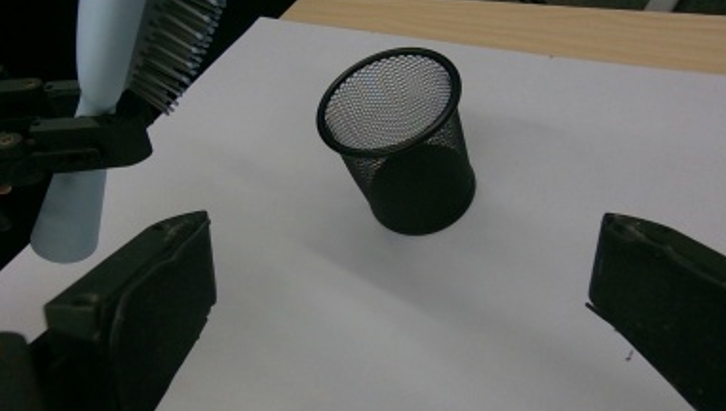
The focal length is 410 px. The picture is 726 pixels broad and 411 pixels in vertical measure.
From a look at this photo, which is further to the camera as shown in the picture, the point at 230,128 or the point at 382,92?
the point at 230,128

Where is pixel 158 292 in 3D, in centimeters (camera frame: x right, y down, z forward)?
(-3.2, 1.4, 6.6)

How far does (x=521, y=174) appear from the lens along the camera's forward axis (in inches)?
11.83

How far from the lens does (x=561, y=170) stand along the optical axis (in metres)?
0.292

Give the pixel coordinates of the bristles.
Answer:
(177, 31)

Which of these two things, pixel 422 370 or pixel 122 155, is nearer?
pixel 122 155

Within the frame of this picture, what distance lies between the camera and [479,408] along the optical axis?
0.749 feet

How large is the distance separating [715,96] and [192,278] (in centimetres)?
35.7

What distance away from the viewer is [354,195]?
0.342 m

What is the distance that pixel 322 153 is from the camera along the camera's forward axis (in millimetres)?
382

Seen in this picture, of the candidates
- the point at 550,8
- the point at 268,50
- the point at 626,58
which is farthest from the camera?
the point at 268,50

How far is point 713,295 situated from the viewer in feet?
0.206

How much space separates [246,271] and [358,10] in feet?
1.258

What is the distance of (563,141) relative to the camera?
0.304 m

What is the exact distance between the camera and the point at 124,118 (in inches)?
6.63

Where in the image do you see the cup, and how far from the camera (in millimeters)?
(400, 145), 222 millimeters

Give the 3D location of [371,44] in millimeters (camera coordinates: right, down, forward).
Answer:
(10, -177, 453)

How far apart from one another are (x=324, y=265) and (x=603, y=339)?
18.6cm

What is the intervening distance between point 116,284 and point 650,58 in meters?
0.422
